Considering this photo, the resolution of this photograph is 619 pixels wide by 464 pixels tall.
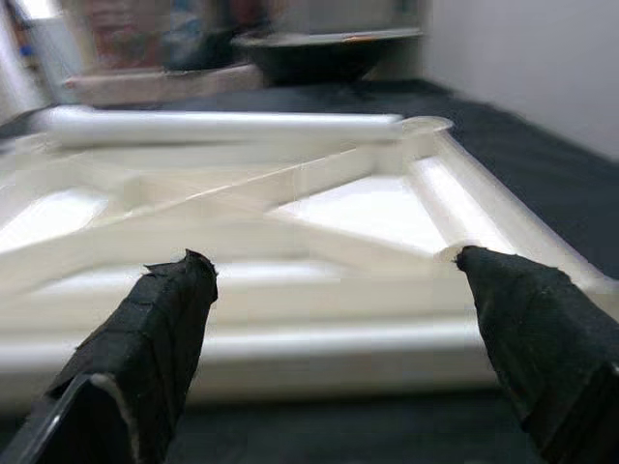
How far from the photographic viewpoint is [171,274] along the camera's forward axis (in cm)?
8.3

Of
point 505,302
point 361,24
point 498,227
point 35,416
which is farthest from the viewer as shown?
point 361,24

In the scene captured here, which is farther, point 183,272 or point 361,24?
point 361,24

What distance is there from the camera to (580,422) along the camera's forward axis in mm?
63

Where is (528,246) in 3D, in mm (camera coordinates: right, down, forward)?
(131, 8, 235)

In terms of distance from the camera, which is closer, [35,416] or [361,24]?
[35,416]

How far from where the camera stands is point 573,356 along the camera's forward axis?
0.210 feet

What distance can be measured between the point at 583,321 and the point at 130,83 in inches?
48.23

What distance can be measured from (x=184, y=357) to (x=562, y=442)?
0.232 feet

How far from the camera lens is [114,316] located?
0.229ft

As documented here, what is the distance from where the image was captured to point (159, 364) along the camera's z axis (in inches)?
2.72

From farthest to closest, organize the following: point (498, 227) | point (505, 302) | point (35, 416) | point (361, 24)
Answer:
point (361, 24) → point (498, 227) → point (505, 302) → point (35, 416)

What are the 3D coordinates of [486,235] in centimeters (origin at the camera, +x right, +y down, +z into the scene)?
(11.7, 0.2, 26.2)

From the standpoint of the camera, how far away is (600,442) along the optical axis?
61 mm

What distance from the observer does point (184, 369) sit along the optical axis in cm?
8.0

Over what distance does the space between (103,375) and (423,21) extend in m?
1.027

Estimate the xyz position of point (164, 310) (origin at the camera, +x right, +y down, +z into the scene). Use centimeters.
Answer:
(-2.7, 1.4, 7.2)

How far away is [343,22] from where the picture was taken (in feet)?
2.885

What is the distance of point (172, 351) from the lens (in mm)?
74

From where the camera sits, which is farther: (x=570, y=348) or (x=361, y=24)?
(x=361, y=24)

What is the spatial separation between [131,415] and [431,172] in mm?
361

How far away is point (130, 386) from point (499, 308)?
2.90 inches
